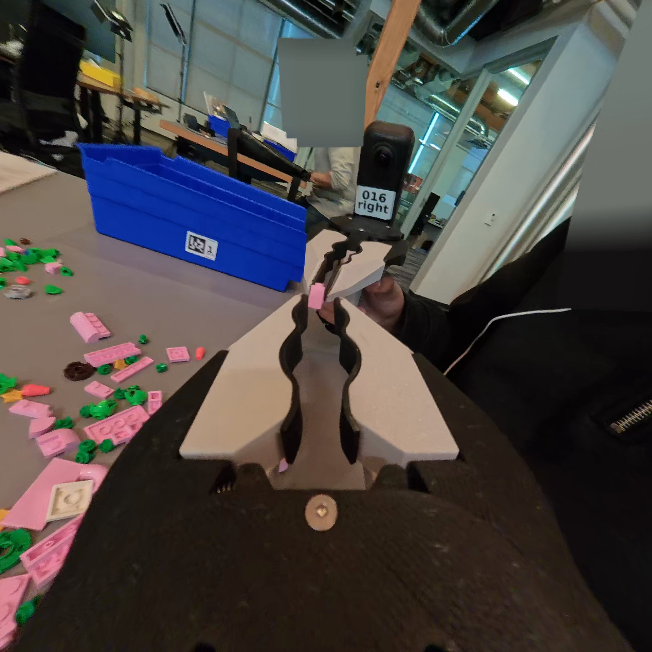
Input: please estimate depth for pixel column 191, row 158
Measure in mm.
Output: 1610 millimetres
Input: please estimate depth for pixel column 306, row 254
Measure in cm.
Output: 20.3 centimetres
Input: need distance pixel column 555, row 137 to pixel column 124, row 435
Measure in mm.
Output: 3566 millimetres
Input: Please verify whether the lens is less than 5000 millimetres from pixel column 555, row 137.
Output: yes
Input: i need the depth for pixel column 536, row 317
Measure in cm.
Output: 27.4 centimetres
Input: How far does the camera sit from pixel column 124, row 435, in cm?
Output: 17.3 centimetres
